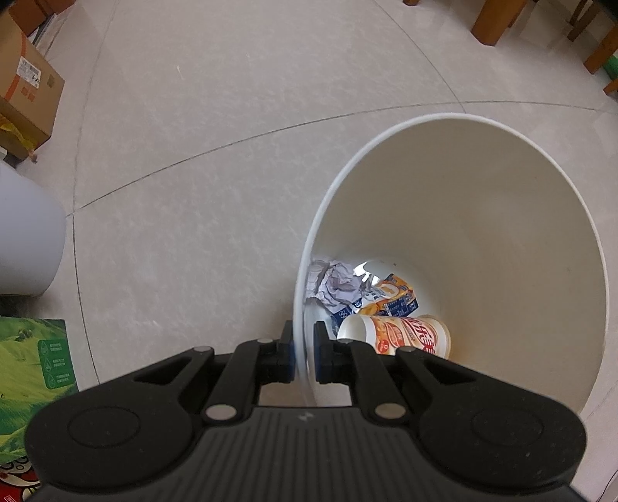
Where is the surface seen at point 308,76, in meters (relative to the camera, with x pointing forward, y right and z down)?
(0.459, 0.004, -0.343)

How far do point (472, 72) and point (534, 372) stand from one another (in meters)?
0.645

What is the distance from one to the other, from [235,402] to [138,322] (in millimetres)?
388

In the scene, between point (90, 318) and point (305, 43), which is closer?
point (90, 318)

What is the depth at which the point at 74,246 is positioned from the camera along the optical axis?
15.53 inches

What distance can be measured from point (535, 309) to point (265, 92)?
1.653 ft

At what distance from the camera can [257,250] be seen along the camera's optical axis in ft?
1.299

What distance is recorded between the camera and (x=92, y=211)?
40.2 centimetres

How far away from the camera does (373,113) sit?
445mm

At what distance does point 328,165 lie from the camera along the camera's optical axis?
423mm

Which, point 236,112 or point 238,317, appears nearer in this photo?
point 238,317

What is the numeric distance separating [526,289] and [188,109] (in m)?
0.557

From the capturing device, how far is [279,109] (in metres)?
0.441

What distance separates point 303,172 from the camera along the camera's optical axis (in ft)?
1.376

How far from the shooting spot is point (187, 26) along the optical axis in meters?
0.496

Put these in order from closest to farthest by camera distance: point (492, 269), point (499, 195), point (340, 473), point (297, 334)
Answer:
point (340, 473), point (297, 334), point (499, 195), point (492, 269)

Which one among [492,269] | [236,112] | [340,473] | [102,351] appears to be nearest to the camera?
[340,473]

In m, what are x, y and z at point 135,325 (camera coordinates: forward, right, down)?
(0.373, -0.253, 0.094)

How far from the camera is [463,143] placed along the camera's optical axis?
0.154m

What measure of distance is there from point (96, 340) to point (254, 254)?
30.1 cm

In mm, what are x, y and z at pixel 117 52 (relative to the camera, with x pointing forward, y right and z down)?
(483, -494, -549)

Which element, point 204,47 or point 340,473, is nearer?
point 340,473

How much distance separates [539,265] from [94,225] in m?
0.601
